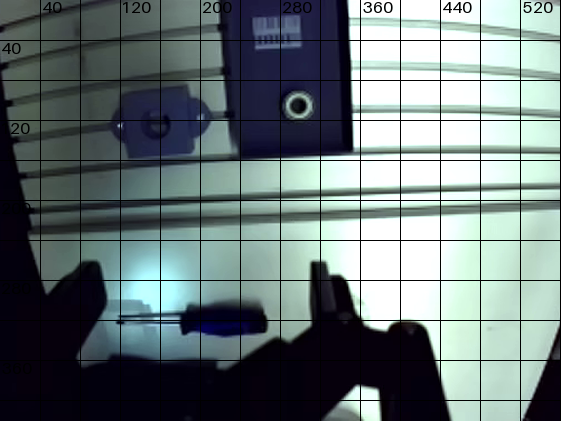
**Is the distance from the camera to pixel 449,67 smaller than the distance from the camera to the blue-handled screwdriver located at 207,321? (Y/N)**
Y.

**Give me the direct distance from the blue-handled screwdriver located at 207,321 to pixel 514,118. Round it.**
Roughly 47 cm.

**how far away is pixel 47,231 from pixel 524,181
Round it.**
Roughly 64 cm.

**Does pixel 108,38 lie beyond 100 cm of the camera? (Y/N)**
N.

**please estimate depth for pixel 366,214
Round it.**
Roughly 51 cm.

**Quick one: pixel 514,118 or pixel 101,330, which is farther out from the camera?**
Pixel 101,330.

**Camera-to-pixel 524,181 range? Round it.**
Roughly 50 cm.

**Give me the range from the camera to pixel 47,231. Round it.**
Roughly 52 cm.

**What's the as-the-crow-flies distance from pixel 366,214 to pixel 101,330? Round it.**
Roughly 41 cm.

